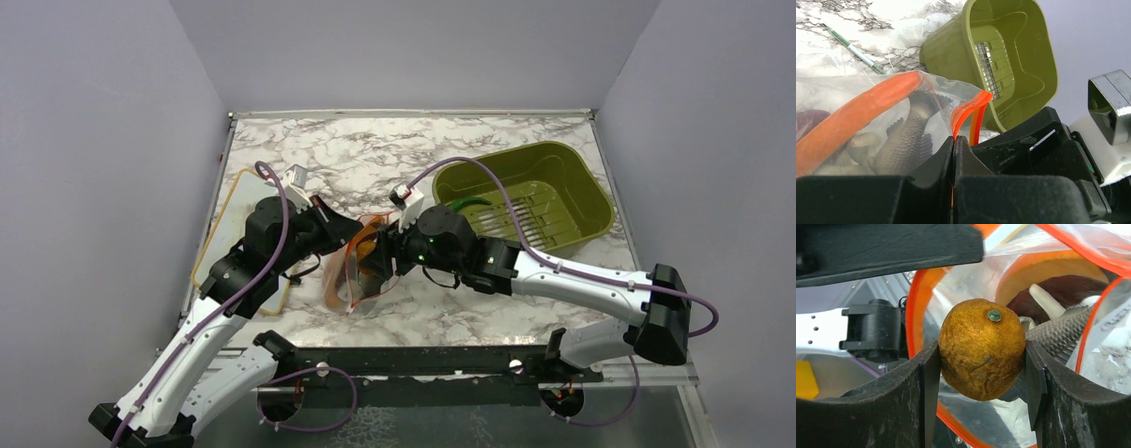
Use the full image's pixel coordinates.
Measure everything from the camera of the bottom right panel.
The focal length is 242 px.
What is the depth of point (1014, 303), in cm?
23.2
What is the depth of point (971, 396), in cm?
13.0
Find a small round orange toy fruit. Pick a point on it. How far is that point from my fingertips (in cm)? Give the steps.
Where the fingertips would meet: pixel (984, 346), depth ≈ 14.9 cm
Small round orange toy fruit: pixel (982, 349), depth ≈ 12.0 cm
Ahead = object depth − fingertip depth = 12.0 − 14.9 = -2.9 cm
Right of the fingertips ≈ 0.0 cm
Down from the fingertips ≈ -0.2 cm
Distance = √(ahead² + right² + down²) = √((-2.9)² + 0.0² + (-0.2)²) = 2.9 cm
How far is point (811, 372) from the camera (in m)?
0.586
